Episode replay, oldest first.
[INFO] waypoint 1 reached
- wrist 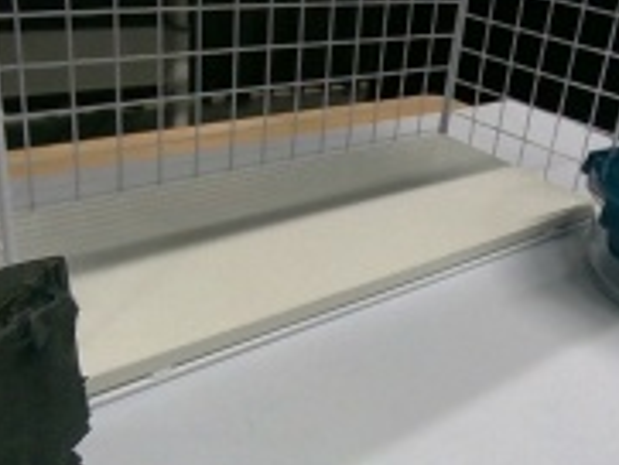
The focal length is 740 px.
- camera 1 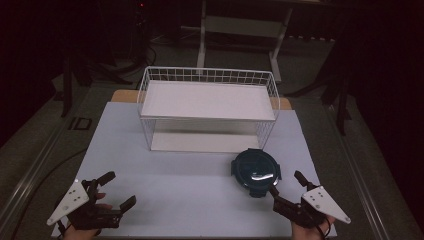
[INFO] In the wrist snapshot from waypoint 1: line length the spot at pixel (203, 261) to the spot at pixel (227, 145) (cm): 21
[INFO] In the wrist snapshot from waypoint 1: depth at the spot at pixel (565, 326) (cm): 39
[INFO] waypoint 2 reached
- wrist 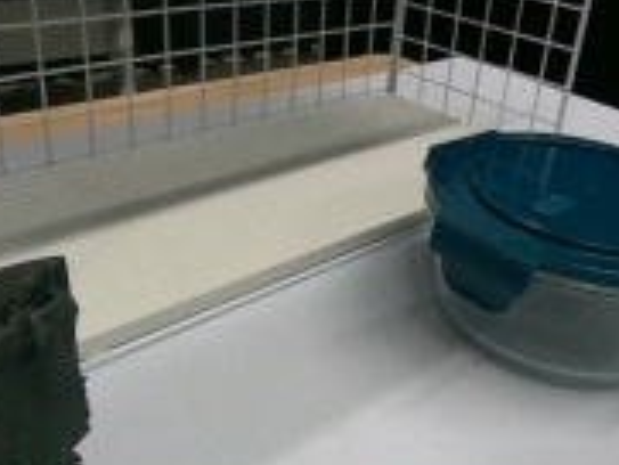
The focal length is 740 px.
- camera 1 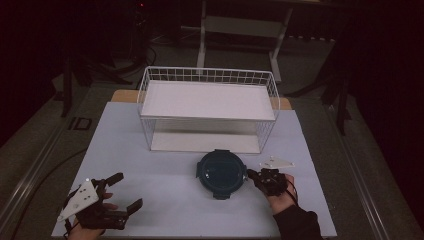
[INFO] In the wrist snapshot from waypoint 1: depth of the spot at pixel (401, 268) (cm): 40
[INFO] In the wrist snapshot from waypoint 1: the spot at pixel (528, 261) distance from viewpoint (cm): 45
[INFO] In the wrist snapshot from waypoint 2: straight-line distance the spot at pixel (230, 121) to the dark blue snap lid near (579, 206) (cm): 29
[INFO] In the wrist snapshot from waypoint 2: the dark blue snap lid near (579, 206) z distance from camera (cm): 34
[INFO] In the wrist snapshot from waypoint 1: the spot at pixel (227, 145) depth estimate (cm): 58
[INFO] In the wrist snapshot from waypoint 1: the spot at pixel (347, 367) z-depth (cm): 34
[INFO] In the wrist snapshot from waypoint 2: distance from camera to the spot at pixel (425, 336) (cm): 34
